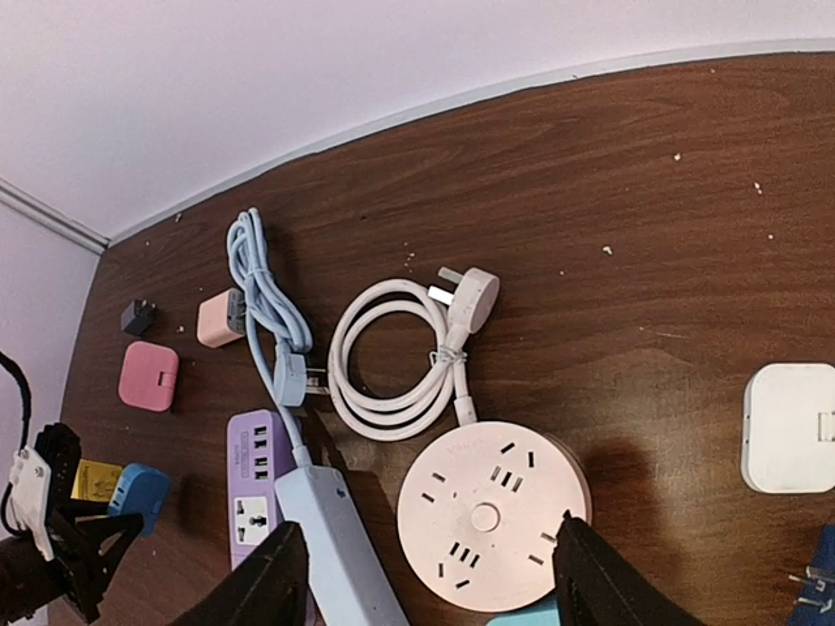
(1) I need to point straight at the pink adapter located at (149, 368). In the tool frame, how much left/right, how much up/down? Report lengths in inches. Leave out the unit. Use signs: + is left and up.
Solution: [10.8, -4.6]
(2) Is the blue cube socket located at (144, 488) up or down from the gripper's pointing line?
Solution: down
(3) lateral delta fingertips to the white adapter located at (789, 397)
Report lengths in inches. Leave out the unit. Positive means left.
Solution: -7.0
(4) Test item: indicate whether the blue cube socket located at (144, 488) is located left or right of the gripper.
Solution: left
